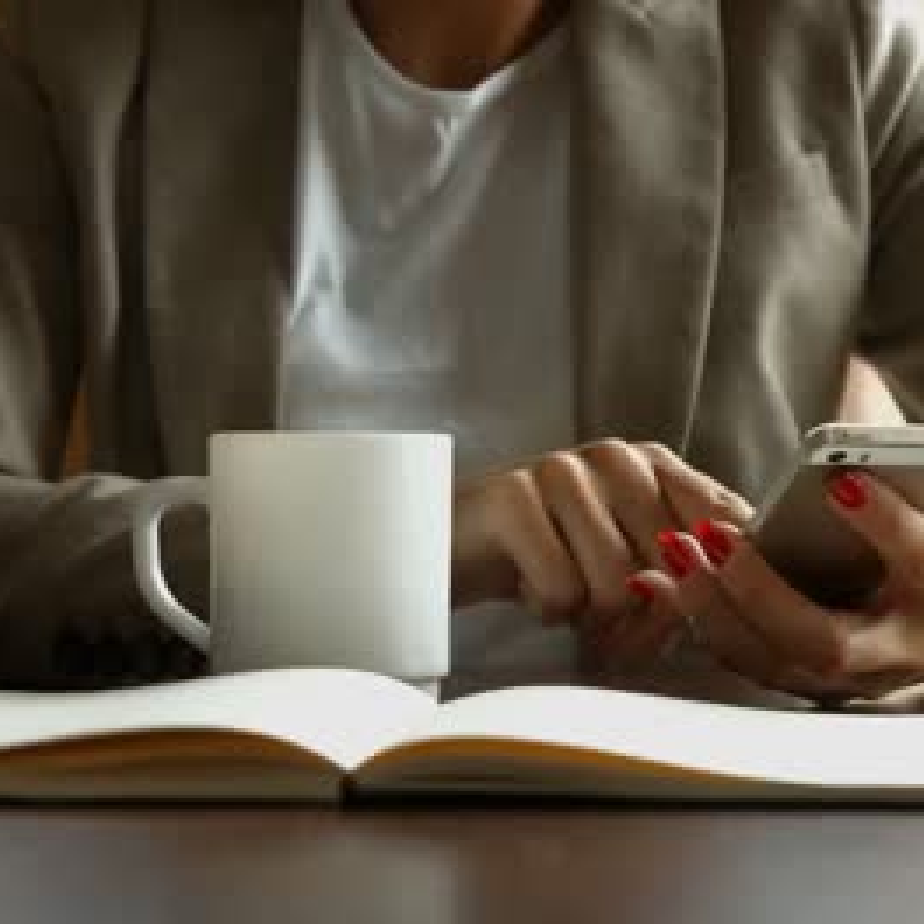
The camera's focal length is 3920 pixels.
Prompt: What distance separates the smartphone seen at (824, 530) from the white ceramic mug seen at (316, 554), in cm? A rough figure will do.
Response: Estimated: 20 cm.

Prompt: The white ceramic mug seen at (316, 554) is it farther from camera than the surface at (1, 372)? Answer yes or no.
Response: no

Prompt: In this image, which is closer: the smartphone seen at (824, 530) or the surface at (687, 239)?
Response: The smartphone seen at (824, 530) is closer to the camera.

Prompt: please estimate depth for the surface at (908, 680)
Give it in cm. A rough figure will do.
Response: Its depth is about 151 cm.

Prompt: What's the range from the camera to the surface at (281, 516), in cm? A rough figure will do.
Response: It's roughly 147 cm from the lens.

